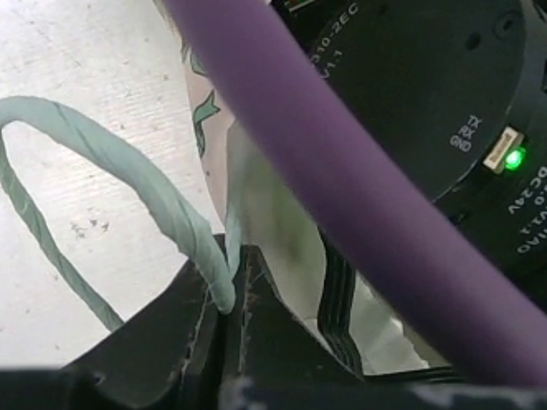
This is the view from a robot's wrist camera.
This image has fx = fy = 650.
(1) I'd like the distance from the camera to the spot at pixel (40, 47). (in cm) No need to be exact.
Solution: 36
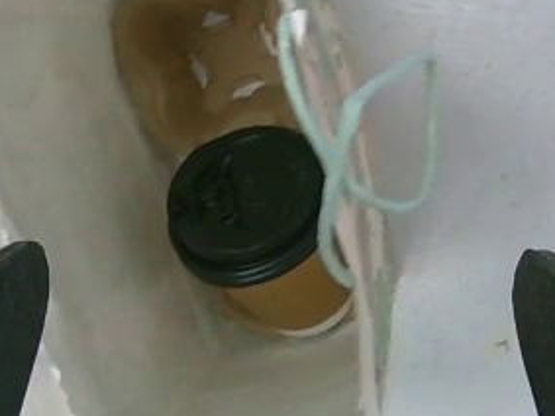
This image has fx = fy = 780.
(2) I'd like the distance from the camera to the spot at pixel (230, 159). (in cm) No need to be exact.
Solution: 39
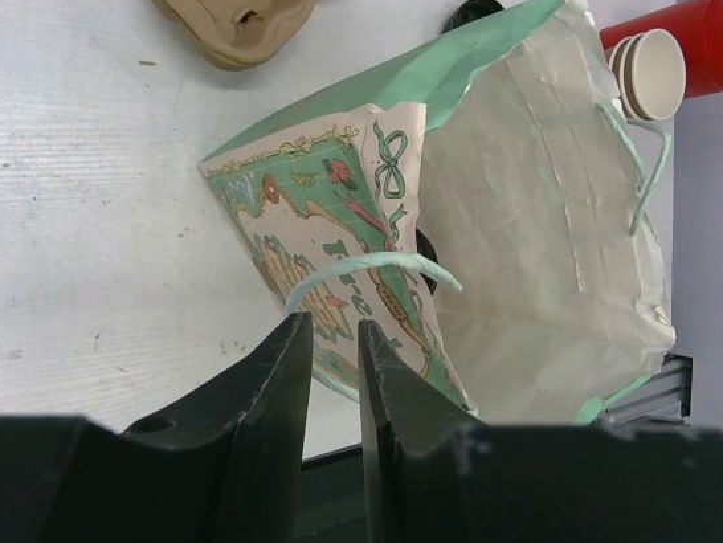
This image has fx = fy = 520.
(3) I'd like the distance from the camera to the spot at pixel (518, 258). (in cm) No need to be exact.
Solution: 37
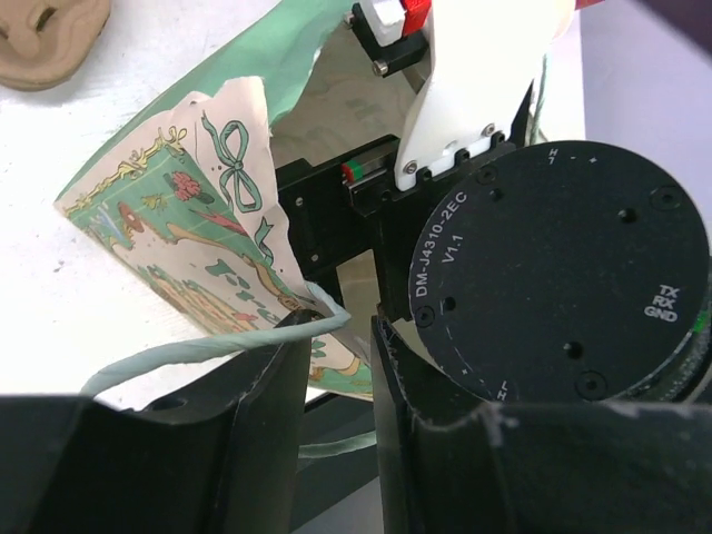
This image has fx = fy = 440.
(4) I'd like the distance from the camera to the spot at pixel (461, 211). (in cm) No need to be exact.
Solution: 10
